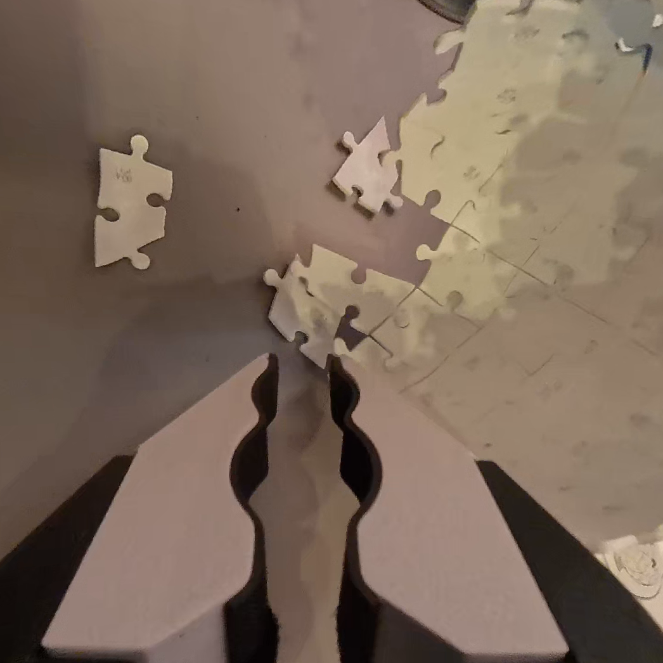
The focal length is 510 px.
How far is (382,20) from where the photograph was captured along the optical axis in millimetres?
255

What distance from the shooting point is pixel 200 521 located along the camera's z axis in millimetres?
76

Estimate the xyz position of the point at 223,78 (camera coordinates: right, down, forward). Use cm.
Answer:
(-4.1, -9.1, 20.7)

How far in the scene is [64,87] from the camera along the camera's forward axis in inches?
6.97

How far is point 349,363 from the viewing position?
129 mm

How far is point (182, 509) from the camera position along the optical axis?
79mm

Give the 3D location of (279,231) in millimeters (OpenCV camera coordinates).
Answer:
(-20, -34, 198)

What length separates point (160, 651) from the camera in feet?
0.185

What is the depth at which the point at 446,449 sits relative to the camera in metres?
0.097

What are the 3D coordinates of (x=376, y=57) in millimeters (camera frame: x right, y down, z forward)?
(18, -114, 246)

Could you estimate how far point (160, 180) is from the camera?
7.11 inches

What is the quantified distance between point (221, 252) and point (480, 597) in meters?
0.146

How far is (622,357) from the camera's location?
14.9 centimetres
